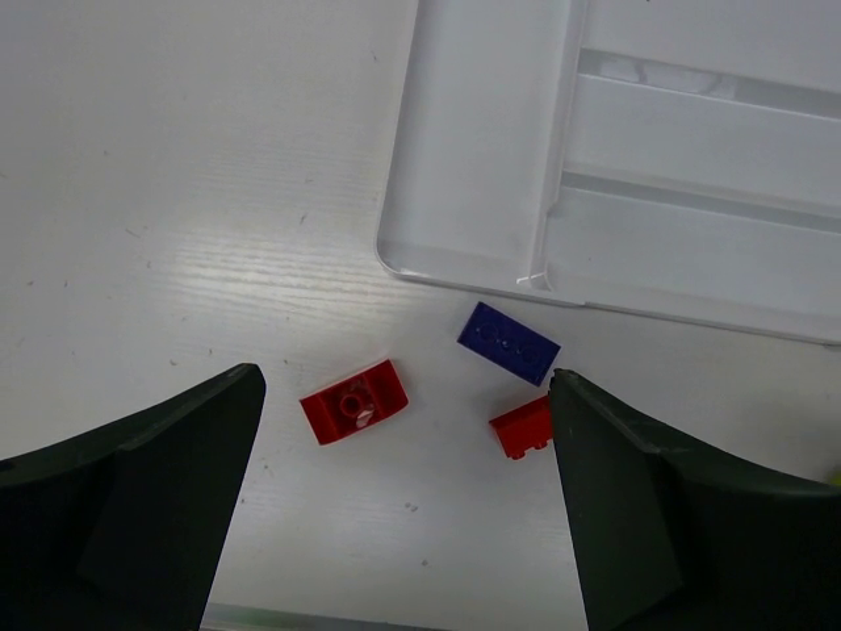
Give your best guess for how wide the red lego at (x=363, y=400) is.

3.1 cm

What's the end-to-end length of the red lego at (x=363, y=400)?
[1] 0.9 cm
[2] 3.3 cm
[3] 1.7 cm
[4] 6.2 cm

4

